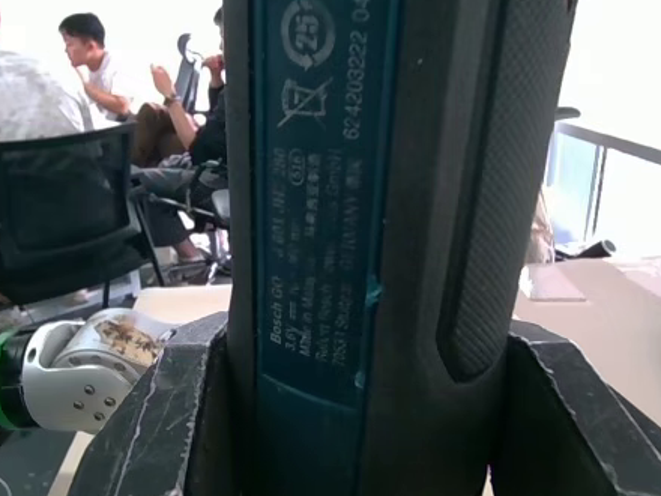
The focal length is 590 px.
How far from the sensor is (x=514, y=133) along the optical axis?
0.059 meters

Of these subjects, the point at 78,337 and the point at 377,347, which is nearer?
the point at 377,347

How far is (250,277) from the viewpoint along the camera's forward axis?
66mm

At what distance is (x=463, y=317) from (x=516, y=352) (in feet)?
0.056

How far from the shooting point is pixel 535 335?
0.252 ft

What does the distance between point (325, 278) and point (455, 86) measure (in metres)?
0.023

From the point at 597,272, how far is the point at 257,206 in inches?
27.45

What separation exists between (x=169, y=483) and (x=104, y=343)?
0.271 m

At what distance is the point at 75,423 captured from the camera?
1.006 ft

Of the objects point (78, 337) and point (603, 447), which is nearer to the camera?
point (603, 447)

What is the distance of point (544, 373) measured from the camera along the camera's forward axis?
7.0 centimetres

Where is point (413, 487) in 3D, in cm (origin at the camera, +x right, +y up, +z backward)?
(1.0, -2.9, -7.1)

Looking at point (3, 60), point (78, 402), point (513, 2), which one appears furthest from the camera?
point (3, 60)

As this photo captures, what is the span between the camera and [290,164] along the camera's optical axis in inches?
2.37

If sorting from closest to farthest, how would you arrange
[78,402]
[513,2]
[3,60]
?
1. [513,2]
2. [78,402]
3. [3,60]

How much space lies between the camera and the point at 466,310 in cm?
6.4

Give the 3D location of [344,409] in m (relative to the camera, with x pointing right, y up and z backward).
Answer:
(0.002, -0.018, -0.066)

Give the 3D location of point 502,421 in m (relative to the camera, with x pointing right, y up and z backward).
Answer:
(0.023, -0.023, -0.079)

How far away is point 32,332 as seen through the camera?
0.327 m

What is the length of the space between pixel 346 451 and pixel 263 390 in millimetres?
12

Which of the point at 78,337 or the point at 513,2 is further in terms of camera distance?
the point at 78,337

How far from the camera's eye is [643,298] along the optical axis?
0.624 meters
